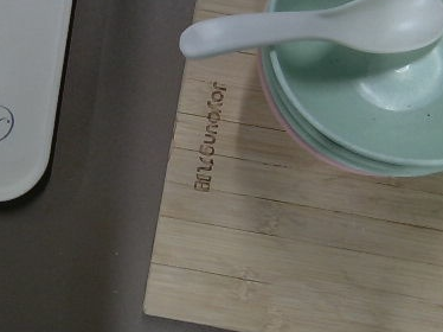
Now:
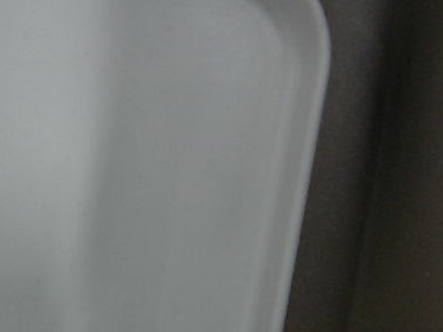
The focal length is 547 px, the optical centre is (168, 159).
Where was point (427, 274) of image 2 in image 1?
[145, 6]
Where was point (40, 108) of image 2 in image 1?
out of view
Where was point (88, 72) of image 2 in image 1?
out of view
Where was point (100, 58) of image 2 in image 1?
out of view
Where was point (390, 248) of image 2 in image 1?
out of view
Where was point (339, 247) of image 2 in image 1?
out of view
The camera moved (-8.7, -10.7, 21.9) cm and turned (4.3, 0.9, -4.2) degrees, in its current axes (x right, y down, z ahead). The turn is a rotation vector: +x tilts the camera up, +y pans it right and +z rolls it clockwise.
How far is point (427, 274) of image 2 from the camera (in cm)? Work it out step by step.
Same point in image 1: (145, 6)
Lens distortion: small
With the camera's turn undone = (145, 6) rotated by (-4.3, -0.9, 4.2) degrees = (146, 48)
Disparity in x = 146 - 427 = -281 px
Pixels from centre = 146 - 168 = -22 px
Depth = (focal length · move right - pixels from centre · move ahead) / disparity = (547 · (-8.7) - (-22) · 21.9) / (-281) = (-4758.9 - (-481.8)) / (-281) = -4277.1 / (-281) = 15.2 cm
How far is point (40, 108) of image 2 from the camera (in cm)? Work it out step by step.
Same point in image 1: out of view, so can't triangulate
Depth ≈ 15.9 cm
